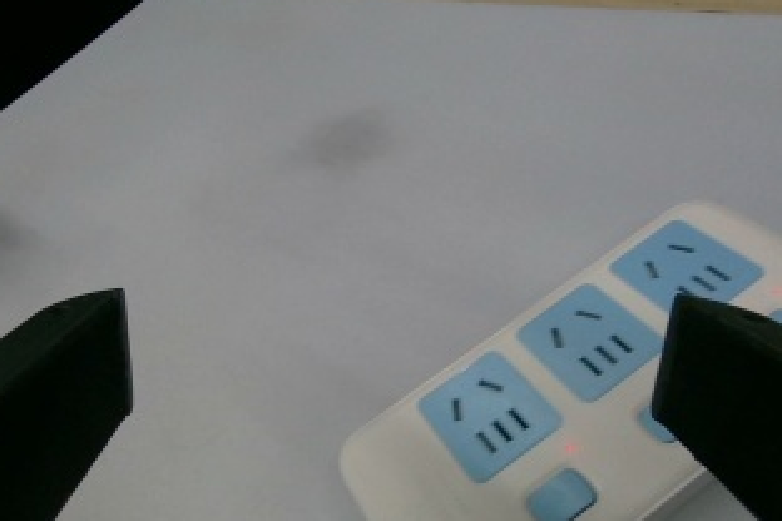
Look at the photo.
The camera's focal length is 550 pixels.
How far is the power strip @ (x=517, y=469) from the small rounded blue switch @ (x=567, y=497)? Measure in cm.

About 1.5 cm apart.

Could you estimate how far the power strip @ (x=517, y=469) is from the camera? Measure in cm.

Roughly 16.1 cm.

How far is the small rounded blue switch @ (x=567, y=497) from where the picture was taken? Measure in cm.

15.3 cm from the camera.

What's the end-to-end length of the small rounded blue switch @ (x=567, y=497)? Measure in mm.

Estimated 17 mm.

